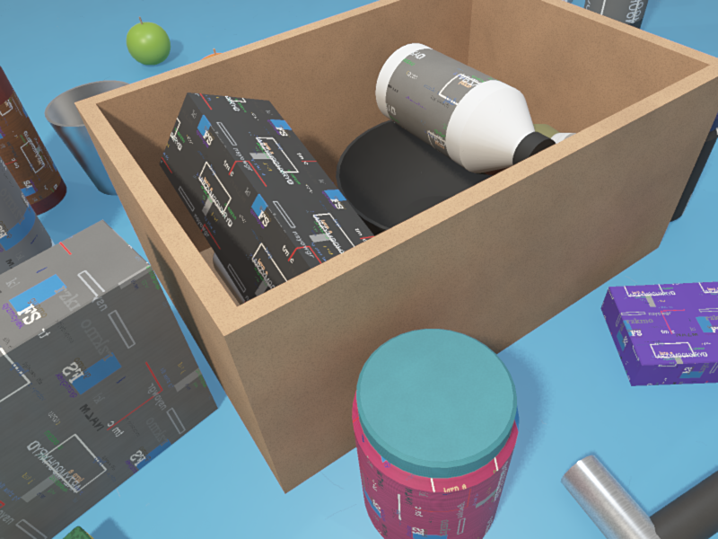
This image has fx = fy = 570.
Is pixel (446, 383) nearer to the point the photo was taken from than the box @ (256, 191)?
Answer: Yes
What's the z-distance of the jar @ (433, 435) from the camera? In cm, please.
Answer: The z-distance from the camera to the jar @ (433, 435) is 26 cm.
Identify the one closer to the camera: the bottle @ (458, 110) or pixel (364, 110).
Answer: In the comparison between the bottle @ (458, 110) and pixel (364, 110), the closer to the camera is the bottle @ (458, 110).
closest to cam between pixel (465, 489) and pixel (258, 93)?
Answer: Of pixel (465, 489) and pixel (258, 93), the camera is closer to pixel (465, 489).
